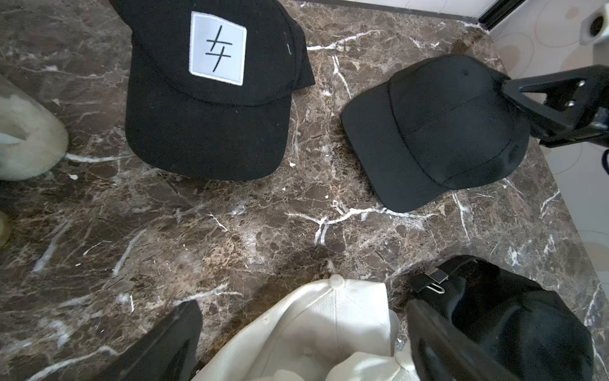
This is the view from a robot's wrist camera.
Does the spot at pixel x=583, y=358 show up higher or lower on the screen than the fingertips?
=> lower
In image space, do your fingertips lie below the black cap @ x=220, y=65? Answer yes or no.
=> yes
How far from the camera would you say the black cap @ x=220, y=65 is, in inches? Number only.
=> 8.0
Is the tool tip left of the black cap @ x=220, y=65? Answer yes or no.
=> no
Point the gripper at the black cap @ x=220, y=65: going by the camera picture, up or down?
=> up
